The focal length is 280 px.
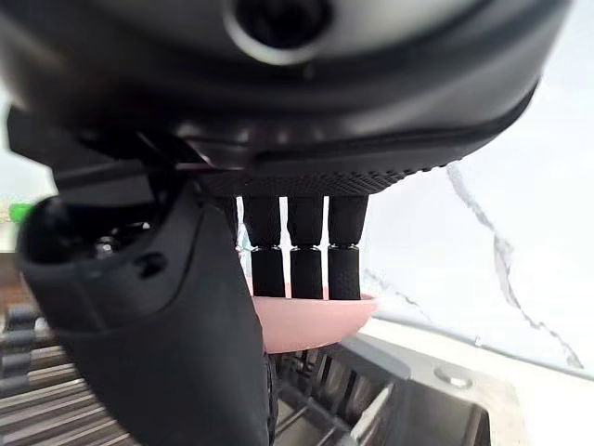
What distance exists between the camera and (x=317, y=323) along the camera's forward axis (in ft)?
0.348

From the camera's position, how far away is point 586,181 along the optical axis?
30.6 cm

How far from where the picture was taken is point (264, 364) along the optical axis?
8.0 cm

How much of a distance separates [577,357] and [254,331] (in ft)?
1.403

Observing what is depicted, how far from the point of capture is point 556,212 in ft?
1.056

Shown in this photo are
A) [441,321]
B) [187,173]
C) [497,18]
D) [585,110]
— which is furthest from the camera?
[441,321]

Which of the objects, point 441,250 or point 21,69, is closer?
point 21,69

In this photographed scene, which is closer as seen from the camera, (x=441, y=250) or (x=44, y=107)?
(x=44, y=107)

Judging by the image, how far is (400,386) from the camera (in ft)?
0.857

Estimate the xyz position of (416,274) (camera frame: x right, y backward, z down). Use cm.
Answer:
(17.7, -41.4, 5.9)

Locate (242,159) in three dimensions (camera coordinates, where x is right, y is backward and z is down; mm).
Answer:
(-12, -62, -17)

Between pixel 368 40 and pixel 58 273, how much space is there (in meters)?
0.061

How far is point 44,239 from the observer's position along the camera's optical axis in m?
0.050

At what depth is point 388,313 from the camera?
440mm

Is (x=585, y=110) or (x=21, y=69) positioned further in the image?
(x=585, y=110)

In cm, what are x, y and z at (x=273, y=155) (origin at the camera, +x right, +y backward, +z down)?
(-0.5, -6.1, -1.7)

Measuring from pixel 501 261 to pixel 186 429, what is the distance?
40.7cm

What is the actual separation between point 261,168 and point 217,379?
49mm

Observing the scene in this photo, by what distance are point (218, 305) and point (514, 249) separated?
40.4cm

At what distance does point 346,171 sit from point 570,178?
0.386m

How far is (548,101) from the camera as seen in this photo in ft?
1.047

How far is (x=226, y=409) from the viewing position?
0.215 feet

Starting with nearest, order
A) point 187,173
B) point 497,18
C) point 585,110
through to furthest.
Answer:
point 497,18 → point 187,173 → point 585,110
